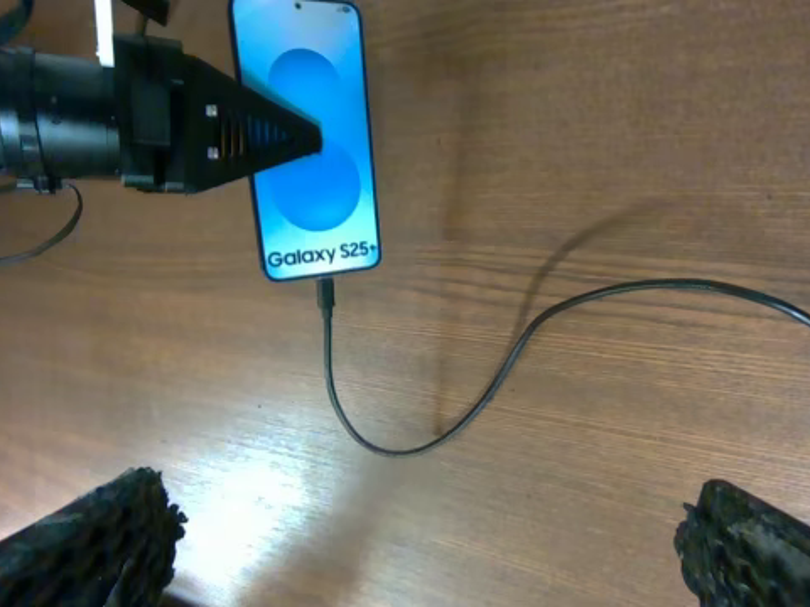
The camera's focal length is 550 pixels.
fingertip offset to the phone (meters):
0.078 to the left / 0.078 up / 0.266 forward
